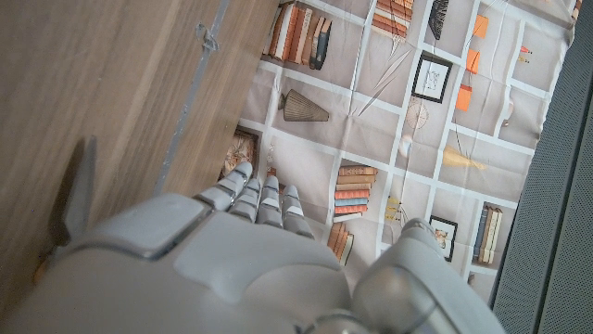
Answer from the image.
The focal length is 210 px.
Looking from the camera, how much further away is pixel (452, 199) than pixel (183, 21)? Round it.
0.42 meters

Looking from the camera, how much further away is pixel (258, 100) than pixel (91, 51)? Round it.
0.41 meters

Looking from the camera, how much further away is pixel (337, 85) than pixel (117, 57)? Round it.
0.41 meters

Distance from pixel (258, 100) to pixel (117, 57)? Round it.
0.40 meters

